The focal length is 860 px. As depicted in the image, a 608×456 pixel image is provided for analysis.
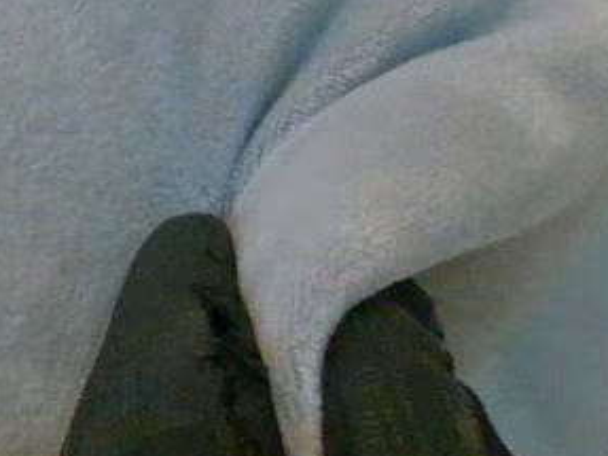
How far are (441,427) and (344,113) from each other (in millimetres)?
45

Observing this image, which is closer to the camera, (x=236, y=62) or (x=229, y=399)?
(x=229, y=399)

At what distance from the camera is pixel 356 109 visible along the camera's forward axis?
0.10 metres

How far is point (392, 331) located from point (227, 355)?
0.01 m

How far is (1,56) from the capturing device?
0.312 ft

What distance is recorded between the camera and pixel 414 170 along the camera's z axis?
0.295ft

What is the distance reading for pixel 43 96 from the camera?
96 millimetres

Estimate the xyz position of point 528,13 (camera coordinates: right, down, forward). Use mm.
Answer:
(30, -29, 120)

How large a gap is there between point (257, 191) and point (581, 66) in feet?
0.17

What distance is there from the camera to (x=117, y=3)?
4.11 inches

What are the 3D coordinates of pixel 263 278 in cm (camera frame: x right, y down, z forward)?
(-0.4, 0.5, 7.8)

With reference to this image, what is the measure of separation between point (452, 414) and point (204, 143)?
0.05 metres

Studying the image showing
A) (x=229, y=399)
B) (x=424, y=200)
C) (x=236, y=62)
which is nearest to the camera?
(x=229, y=399)

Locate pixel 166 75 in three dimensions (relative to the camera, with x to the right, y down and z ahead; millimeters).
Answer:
(-17, -19, 104)

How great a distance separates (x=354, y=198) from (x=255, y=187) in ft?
0.05

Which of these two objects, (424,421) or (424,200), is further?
(424,200)

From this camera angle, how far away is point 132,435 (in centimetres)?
6.4

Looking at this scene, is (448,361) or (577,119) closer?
(448,361)

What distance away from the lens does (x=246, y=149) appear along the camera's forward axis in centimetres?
10.3

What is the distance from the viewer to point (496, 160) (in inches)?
3.82

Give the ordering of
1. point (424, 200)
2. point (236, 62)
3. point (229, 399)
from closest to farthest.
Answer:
point (229, 399) → point (424, 200) → point (236, 62)

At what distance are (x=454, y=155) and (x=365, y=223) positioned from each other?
18 millimetres

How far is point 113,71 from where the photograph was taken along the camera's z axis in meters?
0.10
